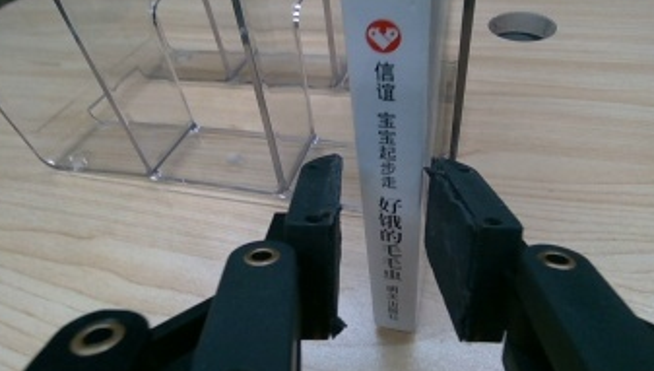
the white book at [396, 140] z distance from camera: 0.090 m
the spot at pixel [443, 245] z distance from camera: 0.088 m
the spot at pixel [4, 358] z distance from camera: 0.182 m
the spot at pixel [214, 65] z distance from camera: 0.325 m
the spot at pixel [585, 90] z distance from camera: 0.250 m
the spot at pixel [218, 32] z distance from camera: 0.275 m
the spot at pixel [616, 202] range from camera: 0.190 m
